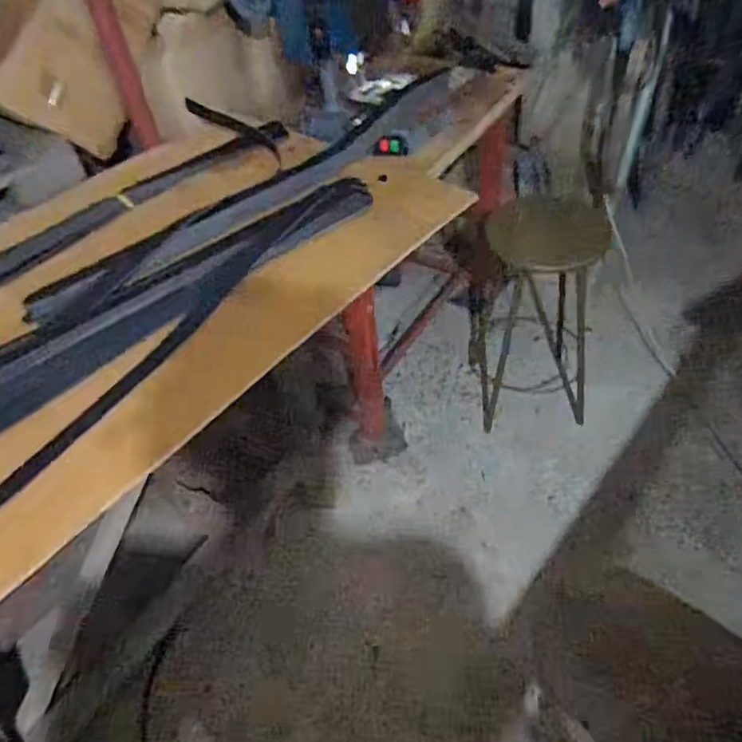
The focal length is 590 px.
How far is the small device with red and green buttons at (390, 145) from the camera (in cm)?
133.4
